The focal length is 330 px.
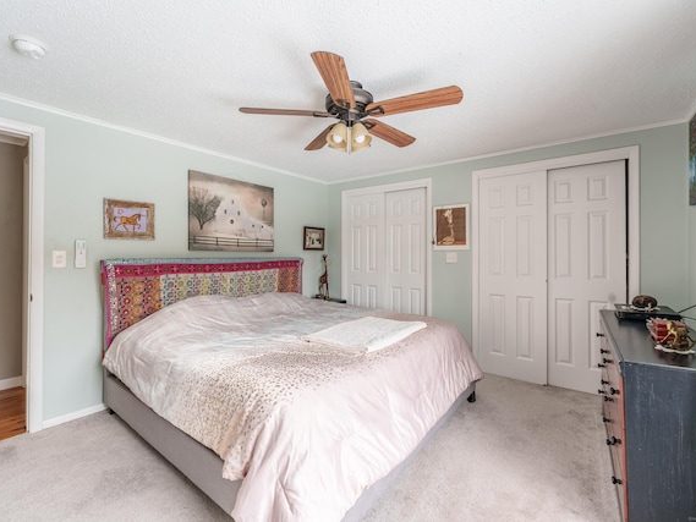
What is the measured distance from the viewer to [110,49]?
5.43ft

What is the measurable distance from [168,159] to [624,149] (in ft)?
13.1

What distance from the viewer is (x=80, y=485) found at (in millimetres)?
1752

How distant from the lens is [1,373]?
118 inches

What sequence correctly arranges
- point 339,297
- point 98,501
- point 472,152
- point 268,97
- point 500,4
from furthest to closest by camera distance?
1. point 339,297
2. point 472,152
3. point 268,97
4. point 98,501
5. point 500,4

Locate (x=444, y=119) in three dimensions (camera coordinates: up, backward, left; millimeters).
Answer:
(1094, -2551, -741)

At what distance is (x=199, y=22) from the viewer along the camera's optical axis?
1.48 meters

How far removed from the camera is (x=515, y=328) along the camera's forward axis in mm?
3396

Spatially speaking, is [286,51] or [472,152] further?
[472,152]

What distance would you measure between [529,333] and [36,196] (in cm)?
432

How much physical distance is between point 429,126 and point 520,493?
8.27 ft

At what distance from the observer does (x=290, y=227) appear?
13.9 ft

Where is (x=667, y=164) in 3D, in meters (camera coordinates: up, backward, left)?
(0.77, -2.69, -2.55)

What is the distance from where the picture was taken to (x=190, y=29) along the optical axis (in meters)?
1.52

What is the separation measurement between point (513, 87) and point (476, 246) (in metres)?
1.80

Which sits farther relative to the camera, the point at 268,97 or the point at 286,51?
the point at 268,97

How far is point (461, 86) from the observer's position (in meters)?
2.06

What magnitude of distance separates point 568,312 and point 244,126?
3372mm

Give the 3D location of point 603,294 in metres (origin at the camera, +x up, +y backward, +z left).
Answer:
(-0.29, -2.98, -2.27)

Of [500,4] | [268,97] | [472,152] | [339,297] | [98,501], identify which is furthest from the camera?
[339,297]

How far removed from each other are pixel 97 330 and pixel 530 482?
125 inches

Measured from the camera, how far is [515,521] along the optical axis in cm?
158

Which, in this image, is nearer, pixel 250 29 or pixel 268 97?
pixel 250 29
